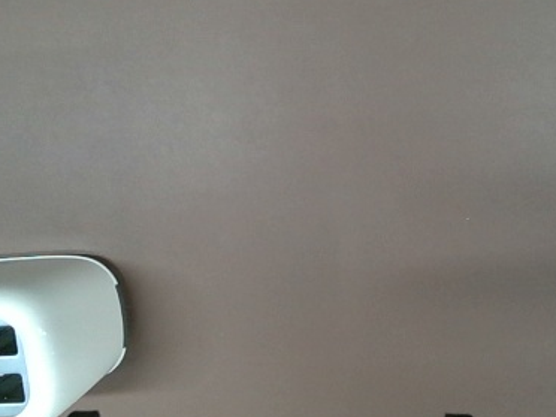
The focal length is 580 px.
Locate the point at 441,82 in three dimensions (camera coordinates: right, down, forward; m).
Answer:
(0.165, -0.125, 0.577)

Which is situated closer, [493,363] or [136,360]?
[493,363]

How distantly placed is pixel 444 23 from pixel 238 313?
1.201ft

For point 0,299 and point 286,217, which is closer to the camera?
point 0,299

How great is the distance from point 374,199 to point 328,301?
0.388 feet

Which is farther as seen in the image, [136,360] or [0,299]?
[136,360]

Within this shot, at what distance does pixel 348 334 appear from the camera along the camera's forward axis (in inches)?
24.14

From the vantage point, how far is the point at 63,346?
50.0cm

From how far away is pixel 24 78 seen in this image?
62.5cm

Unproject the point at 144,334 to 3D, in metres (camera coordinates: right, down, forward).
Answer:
(-0.146, 0.138, 0.639)

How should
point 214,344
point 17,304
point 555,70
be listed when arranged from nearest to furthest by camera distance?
point 17,304, point 555,70, point 214,344

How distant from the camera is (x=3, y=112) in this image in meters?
0.631

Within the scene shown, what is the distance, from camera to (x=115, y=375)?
2.125 feet

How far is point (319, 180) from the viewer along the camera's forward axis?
60.1cm

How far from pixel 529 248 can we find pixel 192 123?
0.373 meters

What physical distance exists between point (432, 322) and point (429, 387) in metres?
0.073

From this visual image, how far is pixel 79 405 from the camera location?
2.153 feet

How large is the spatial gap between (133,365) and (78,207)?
0.184 m

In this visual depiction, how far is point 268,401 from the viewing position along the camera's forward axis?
24.83 inches

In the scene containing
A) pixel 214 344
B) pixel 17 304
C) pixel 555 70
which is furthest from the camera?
pixel 214 344

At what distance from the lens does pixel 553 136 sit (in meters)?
0.570

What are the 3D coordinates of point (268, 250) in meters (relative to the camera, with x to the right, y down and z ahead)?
(-0.009, 0.045, 0.614)

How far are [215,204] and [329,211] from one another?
120mm
